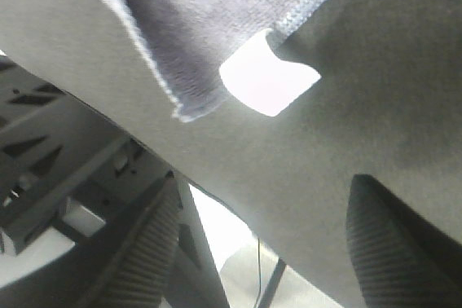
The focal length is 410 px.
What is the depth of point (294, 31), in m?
0.133
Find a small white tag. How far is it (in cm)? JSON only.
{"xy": [263, 81], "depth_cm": 14.2}
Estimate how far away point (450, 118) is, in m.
0.129
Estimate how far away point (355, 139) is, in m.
0.152
